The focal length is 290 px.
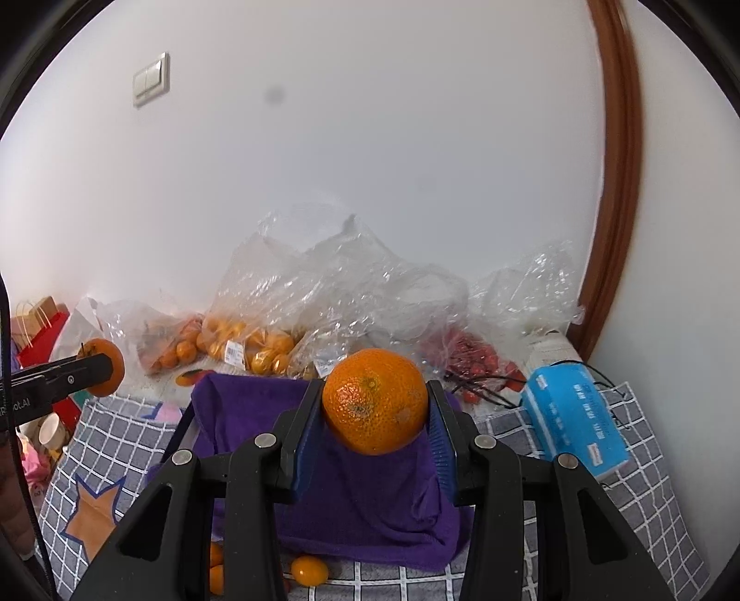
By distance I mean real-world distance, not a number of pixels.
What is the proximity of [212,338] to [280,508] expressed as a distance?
0.32m

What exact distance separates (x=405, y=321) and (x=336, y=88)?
330 millimetres

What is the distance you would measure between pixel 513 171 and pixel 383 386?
41.0 cm

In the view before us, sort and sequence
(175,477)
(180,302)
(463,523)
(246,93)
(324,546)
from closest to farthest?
(175,477) → (324,546) → (463,523) → (246,93) → (180,302)

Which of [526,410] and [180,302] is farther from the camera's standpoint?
[180,302]

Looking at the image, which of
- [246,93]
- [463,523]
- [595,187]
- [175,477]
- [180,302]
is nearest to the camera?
[175,477]

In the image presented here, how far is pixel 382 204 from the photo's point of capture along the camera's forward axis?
1.294ft

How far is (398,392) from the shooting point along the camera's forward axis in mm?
102

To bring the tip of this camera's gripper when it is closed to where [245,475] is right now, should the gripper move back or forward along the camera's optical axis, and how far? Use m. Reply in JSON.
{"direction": "back", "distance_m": 0.070}

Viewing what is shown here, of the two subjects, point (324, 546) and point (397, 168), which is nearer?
point (324, 546)

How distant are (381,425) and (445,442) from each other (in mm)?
27

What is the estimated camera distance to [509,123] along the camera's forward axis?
317 millimetres

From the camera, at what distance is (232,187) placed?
37.2 cm

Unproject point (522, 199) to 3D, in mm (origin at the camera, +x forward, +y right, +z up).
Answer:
(382, 231, 182)

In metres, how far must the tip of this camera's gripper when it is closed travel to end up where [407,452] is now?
0.21

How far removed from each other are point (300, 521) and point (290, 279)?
0.32 m

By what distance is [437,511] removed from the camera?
21.6 centimetres

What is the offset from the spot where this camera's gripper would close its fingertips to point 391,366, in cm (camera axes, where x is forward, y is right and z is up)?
(-2.0, 0.5, 1.6)

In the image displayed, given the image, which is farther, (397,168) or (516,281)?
(516,281)

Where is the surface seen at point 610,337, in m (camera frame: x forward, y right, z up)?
(0.417, 0.458, -0.044)

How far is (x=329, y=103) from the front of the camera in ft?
1.02

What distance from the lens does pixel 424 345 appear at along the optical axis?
33.5 cm

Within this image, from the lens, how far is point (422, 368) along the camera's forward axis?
1.194ft

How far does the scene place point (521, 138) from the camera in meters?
0.33

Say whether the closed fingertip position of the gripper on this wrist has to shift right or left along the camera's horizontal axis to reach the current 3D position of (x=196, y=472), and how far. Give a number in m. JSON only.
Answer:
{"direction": "left", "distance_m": 0.051}

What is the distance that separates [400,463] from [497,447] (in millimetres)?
248

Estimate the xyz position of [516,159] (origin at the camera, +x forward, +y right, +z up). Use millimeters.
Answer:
(348, 213, 235)
